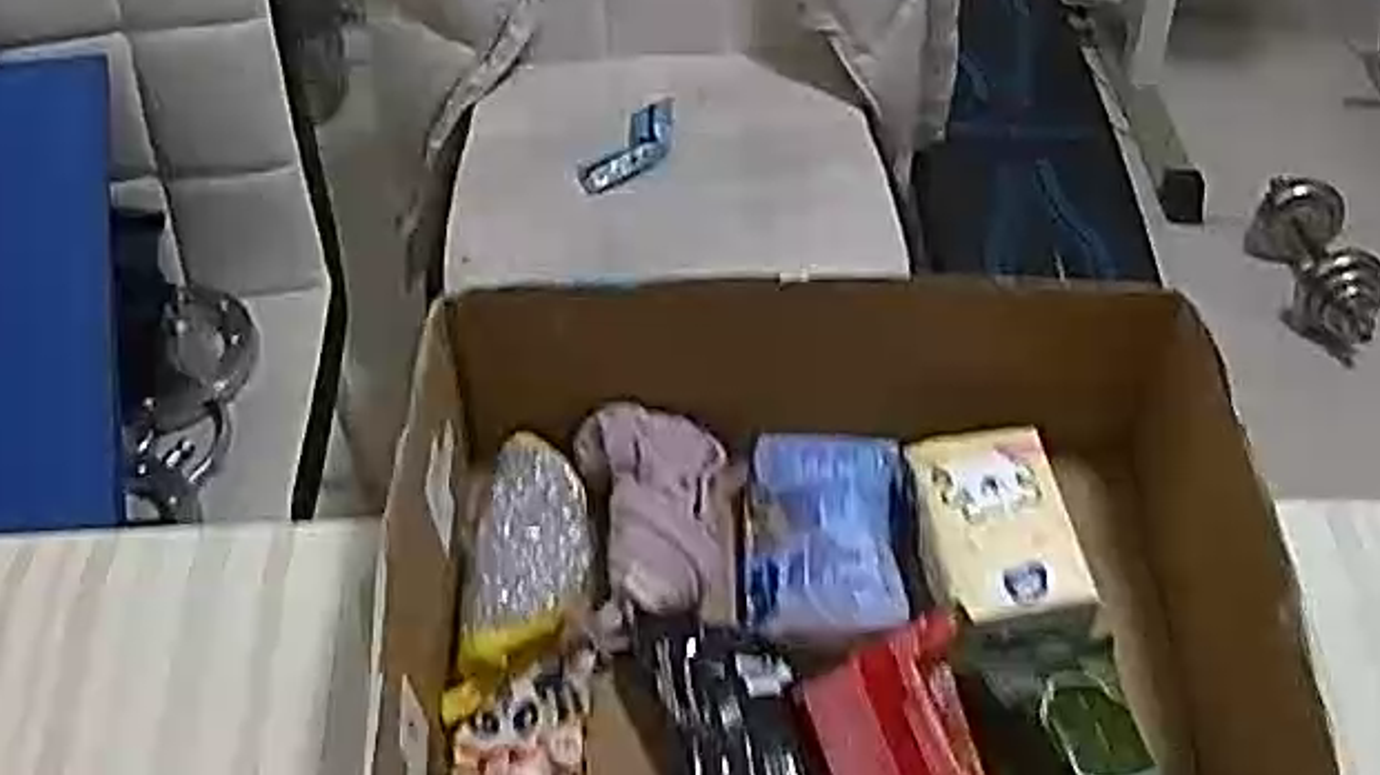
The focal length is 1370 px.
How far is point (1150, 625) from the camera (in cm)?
58.6
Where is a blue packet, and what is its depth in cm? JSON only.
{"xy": [825, 565], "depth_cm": 56.7}
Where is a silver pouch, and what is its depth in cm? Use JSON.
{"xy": [525, 542], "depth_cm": 57.8}
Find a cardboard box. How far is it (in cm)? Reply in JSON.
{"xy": [1254, 591], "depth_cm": 49.8}
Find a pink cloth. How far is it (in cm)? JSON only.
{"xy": [658, 502], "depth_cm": 57.6}
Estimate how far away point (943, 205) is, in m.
1.610
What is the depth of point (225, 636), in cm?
60.6
